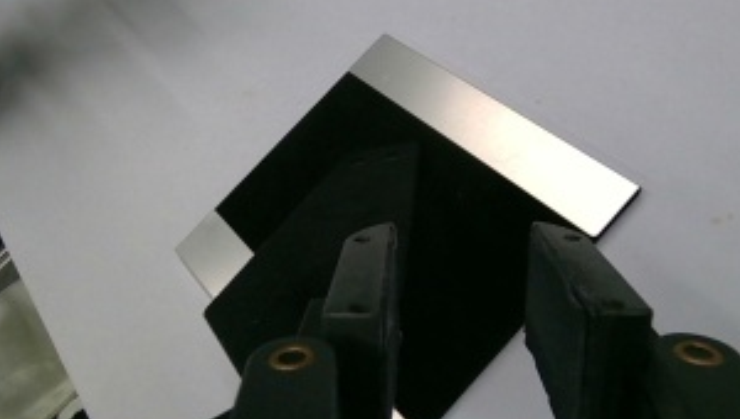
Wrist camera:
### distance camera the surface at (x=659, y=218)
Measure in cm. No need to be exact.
20 centimetres.

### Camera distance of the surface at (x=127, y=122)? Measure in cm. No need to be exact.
35 centimetres.

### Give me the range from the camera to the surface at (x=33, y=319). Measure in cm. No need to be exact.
36 centimetres.

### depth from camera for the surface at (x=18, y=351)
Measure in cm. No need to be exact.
33 centimetres.

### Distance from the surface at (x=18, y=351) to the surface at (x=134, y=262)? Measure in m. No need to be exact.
0.10 metres.

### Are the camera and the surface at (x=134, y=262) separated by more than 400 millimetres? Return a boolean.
False

